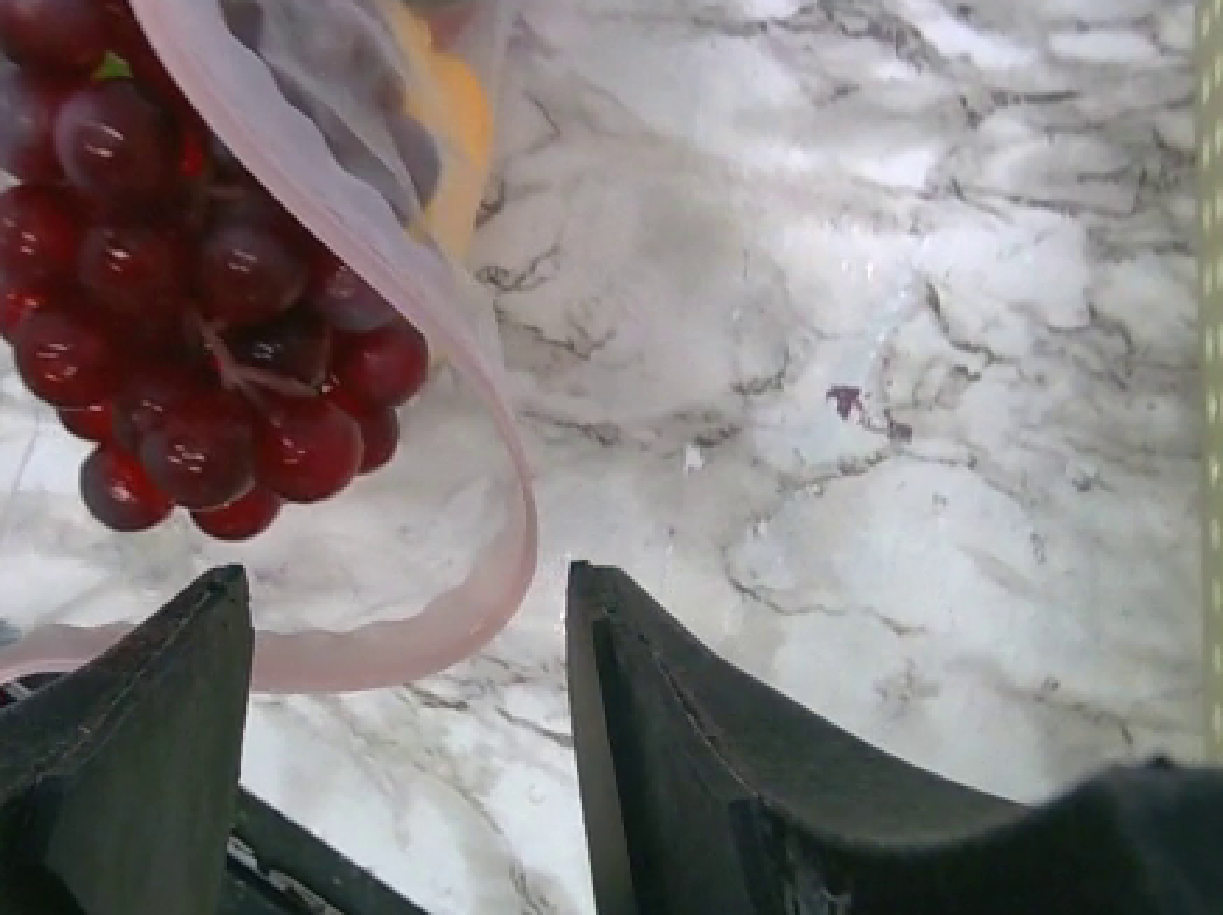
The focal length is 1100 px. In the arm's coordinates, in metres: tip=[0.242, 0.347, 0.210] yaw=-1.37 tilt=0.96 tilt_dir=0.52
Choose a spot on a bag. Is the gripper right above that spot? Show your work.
Bag: at (46, 381)
Going straight down, the gripper lands at: (705, 531)
Offset right in the image ≈ -0.078 m
Offset up in the image ≈ 0.034 m
Image right, in the arm's axes = (cos(yaw), sin(yaw)) = (cos(-1.37), sin(-1.37)) = (0.199, -0.980)
Image up, in the arm's axes = (-sin(yaw), cos(yaw)) = (0.980, 0.199)
Move = offset right × image right + offset up × image up = -0.078 × (0.199, -0.980) + 0.034 × (0.980, 0.199) = (0.018, 0.083) m
Goal = tip + move = (0.242, 0.347) + (0.018, 0.083) = (0.260, 0.430) m
Length of the move = √(0.018² + 0.083²) = 0.085 m
Lined up (within 0.02 m)? 0.085 ≥ 0.02, so no
